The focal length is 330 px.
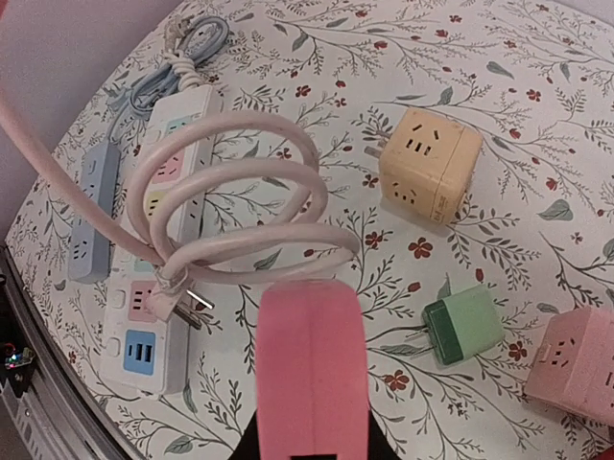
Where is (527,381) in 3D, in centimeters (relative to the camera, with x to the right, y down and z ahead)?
(15.0, 10.5, 17.2)

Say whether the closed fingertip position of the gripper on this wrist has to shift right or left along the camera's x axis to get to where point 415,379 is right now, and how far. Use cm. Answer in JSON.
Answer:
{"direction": "right", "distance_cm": 7.1}

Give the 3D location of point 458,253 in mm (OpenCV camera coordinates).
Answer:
(109, 18, 220)

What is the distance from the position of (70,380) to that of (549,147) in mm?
528

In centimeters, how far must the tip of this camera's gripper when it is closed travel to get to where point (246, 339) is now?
15.5

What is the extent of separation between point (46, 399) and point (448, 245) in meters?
0.453

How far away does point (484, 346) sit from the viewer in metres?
0.171

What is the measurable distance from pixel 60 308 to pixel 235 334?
0.241 metres

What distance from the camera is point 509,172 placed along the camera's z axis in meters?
0.230

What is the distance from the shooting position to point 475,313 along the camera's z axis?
0.587 ft

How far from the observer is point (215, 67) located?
372 mm

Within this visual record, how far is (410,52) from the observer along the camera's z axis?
11.89 inches

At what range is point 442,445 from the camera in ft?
0.571

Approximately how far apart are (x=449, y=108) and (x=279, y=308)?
0.269 m

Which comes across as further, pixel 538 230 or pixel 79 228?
pixel 79 228

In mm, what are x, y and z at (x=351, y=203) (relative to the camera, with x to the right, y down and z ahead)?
(34, -19, 256)

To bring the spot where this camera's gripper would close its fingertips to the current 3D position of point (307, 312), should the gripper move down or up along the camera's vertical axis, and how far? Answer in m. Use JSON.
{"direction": "up", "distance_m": 0.035}

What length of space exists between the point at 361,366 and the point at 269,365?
0.061 feet

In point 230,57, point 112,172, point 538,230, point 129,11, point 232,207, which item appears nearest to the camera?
point 538,230

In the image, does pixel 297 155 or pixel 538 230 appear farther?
pixel 297 155

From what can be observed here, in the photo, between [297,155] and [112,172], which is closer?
[297,155]

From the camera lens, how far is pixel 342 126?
28.6cm

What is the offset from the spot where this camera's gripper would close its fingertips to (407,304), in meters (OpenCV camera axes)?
(0.068, 0.000, 0.124)

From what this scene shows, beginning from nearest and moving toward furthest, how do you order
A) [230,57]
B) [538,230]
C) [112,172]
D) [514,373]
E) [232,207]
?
[514,373]
[538,230]
[232,207]
[112,172]
[230,57]

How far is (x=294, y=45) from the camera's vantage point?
0.349m

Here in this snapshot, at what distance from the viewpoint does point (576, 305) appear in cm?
18.0

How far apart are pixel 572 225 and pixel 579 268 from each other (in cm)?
3.5
